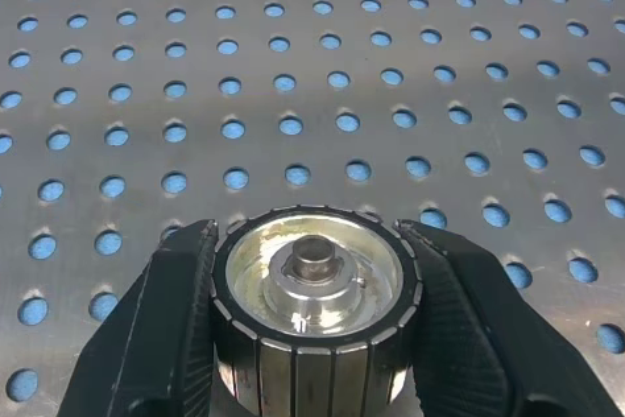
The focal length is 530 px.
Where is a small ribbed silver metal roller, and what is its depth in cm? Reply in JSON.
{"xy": [318, 285], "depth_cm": 8.0}
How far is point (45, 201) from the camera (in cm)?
14.7
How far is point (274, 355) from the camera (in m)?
0.076
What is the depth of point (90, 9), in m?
0.192
